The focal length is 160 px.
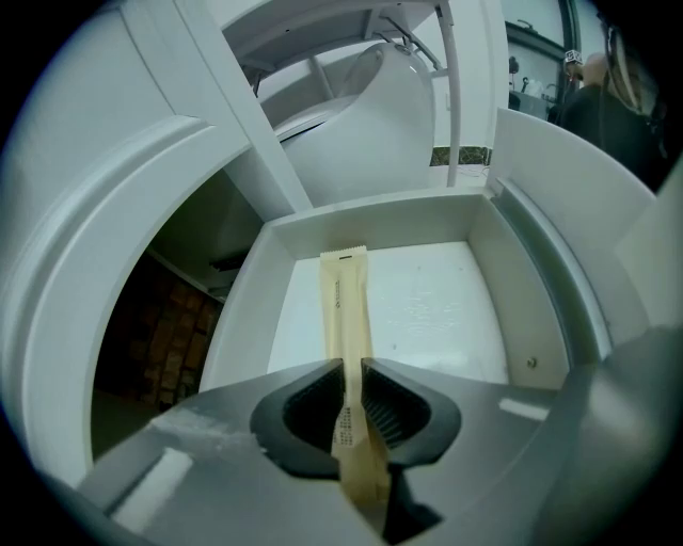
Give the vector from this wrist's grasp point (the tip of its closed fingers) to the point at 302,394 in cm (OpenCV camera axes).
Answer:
(-2.7, 0.2, -4.6)

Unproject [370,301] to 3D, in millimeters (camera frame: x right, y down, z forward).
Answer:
(26, 25, 151)

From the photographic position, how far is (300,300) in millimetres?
174

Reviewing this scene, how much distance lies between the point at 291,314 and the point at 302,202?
0.436ft

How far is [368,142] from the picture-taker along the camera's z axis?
36.9 cm

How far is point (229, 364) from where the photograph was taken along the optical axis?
9.8cm

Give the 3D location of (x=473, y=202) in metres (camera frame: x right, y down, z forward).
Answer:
(0.117, -0.067, 0.115)

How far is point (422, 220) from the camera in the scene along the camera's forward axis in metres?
0.141

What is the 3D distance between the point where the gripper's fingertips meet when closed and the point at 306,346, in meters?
0.055

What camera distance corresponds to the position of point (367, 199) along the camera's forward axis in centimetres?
14.1

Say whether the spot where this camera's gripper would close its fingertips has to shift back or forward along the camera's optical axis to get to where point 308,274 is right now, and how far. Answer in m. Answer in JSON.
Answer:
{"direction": "forward", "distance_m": 0.079}

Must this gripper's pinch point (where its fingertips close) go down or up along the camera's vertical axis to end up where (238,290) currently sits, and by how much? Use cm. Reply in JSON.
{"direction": "up", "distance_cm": 4.0}

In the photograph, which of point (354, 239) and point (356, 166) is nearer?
point (354, 239)

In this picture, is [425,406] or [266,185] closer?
[425,406]

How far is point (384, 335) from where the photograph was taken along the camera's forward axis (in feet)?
0.429

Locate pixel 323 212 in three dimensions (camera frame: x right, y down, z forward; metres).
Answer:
(-0.019, -0.061, 0.149)

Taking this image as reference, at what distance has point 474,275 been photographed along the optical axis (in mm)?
132

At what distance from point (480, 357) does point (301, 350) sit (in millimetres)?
154

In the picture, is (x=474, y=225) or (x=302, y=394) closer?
(x=302, y=394)

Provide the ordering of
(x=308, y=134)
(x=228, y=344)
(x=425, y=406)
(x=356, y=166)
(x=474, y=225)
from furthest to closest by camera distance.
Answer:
(x=356, y=166)
(x=308, y=134)
(x=474, y=225)
(x=228, y=344)
(x=425, y=406)

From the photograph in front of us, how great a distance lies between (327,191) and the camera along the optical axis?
0.468 m

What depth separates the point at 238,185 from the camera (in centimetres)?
14.0

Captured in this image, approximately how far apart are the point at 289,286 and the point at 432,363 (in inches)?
6.57

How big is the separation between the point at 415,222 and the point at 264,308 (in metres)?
0.170

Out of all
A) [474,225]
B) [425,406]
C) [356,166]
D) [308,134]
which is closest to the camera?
[425,406]

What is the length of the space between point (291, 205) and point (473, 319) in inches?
8.38

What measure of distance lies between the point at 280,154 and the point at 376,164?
38.2cm
